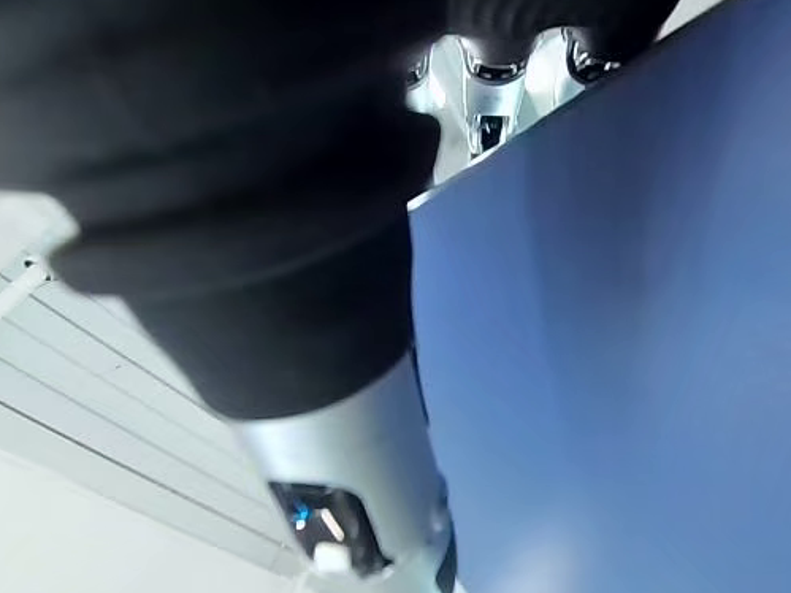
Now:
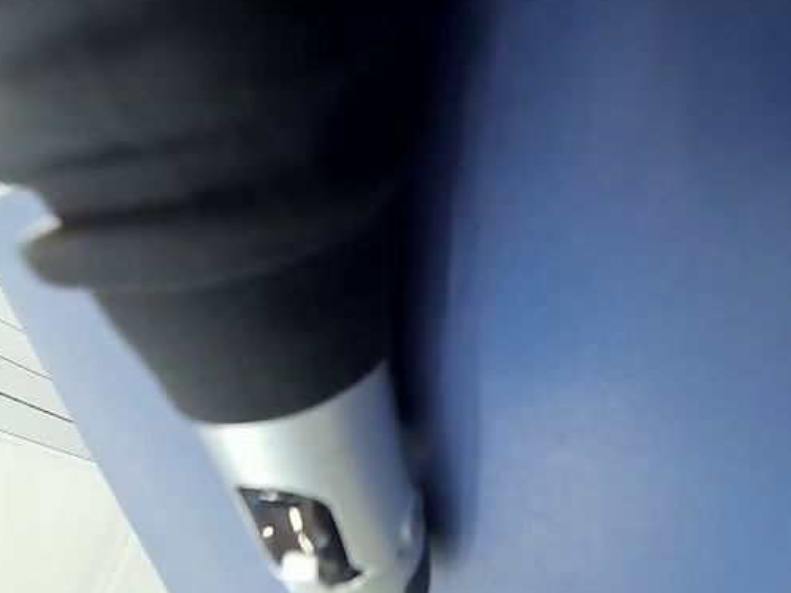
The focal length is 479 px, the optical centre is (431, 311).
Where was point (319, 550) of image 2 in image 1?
on the gripper
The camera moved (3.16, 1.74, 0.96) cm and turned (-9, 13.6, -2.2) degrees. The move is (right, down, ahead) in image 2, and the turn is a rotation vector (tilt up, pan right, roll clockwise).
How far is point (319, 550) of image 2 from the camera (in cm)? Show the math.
In image 1: it moves with the camera, so can't triangulate
Depth ≈ 7.1 cm
